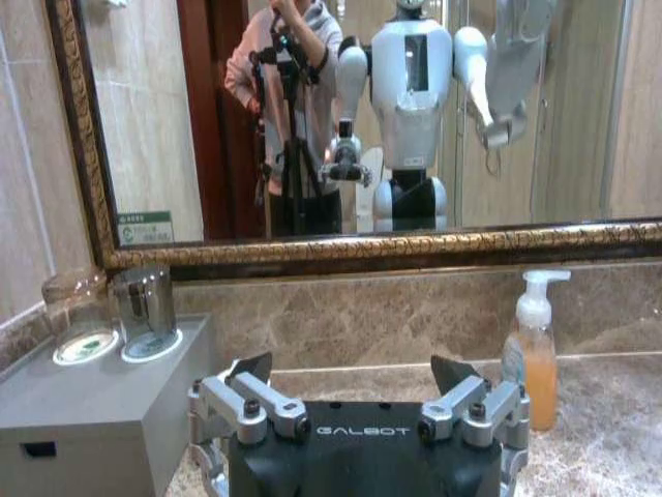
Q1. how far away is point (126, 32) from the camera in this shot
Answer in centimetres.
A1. The camera is separated from point (126, 32) by 80.0 centimetres.

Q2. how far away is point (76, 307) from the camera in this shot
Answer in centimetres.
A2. The camera is separated from point (76, 307) by 46.7 centimetres.

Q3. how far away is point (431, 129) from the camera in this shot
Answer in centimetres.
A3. The camera is separated from point (431, 129) by 78.4 centimetres.

